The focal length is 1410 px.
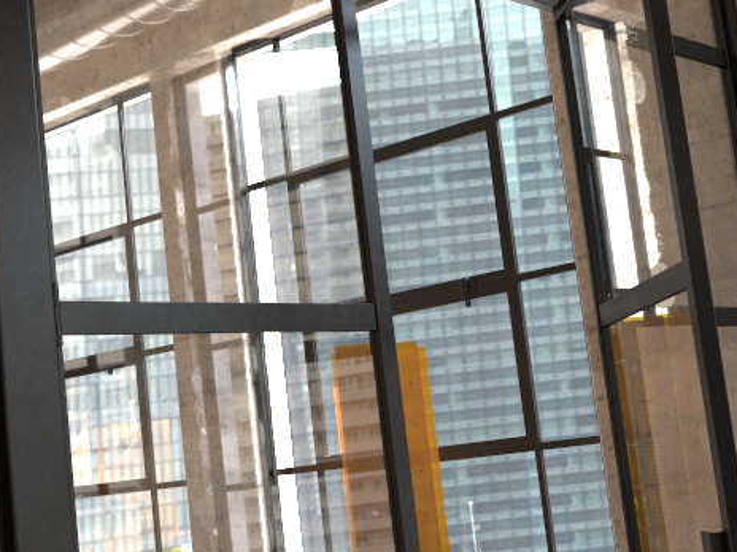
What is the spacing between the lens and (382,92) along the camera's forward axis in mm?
5705

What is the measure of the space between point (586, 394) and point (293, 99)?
2.66m

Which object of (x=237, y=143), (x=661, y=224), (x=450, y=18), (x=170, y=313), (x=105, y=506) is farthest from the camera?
(x=450, y=18)

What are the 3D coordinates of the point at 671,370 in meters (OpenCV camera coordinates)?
(0.60, 0.19, 2.78)

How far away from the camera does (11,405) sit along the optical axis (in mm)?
2040

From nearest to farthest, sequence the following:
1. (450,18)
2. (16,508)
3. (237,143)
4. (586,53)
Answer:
(16,508), (237,143), (586,53), (450,18)

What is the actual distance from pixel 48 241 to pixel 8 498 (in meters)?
0.39

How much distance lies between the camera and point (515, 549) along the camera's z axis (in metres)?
5.22

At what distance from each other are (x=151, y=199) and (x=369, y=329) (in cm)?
54

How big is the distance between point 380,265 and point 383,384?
0.76 ft

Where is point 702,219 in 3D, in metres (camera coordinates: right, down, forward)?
(0.90, -0.15, 3.79)

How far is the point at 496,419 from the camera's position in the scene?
529 cm

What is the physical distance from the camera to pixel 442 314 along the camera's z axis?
5470 mm

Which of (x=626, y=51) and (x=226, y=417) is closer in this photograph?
(x=226, y=417)

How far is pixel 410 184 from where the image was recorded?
220 inches

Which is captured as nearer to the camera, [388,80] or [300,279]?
[300,279]

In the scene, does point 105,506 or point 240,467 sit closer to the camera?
point 105,506

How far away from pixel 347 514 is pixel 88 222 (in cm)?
73

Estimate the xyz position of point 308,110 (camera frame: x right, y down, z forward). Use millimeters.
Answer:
(-113, -316, 2676)

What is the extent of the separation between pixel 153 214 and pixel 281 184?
0.32 metres

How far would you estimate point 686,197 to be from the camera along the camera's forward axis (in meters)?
2.55

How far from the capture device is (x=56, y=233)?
2190 mm

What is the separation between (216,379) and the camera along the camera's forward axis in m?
2.39
